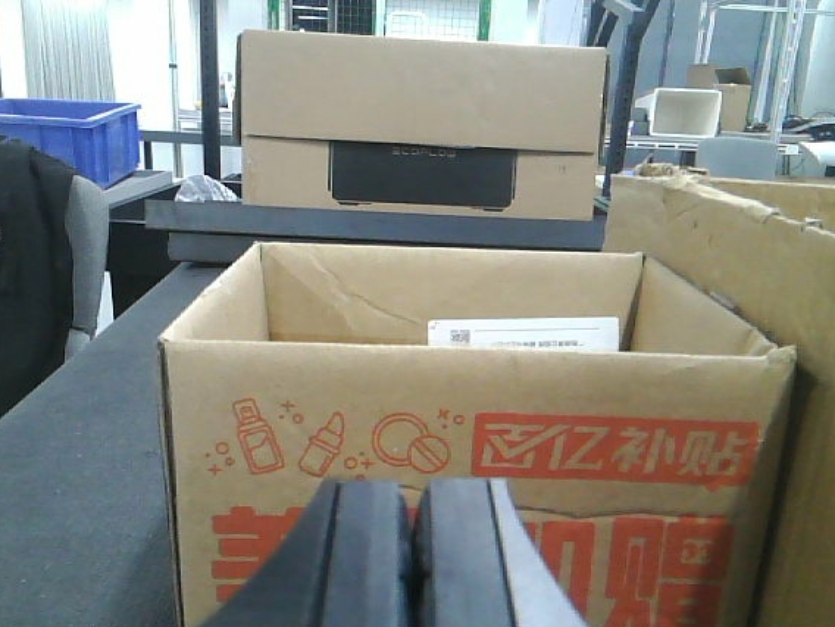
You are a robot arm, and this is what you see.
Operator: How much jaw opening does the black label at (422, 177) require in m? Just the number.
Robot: 0.08
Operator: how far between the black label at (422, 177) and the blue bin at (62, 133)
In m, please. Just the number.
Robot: 0.91
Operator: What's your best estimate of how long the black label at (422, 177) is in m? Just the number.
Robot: 0.26
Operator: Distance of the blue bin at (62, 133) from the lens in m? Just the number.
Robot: 1.53
